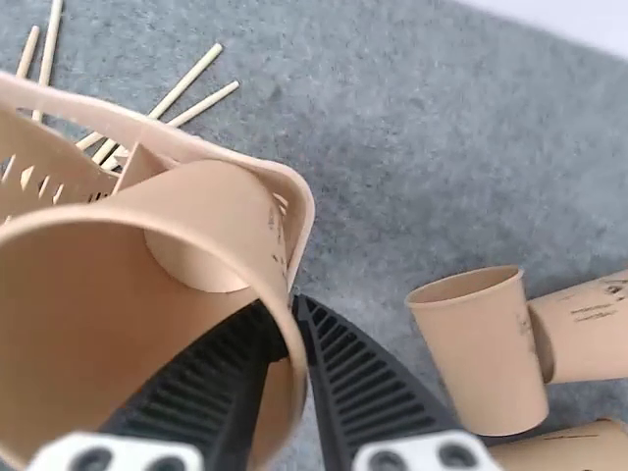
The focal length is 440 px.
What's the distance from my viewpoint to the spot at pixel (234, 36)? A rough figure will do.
13 inches.
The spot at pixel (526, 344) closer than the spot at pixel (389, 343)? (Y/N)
Y.
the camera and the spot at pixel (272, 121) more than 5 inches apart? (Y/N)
Y.
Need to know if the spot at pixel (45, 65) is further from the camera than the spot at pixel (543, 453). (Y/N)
Y.
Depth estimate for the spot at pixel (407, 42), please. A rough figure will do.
14 inches.
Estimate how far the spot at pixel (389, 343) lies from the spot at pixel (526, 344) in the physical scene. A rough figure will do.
4 inches.
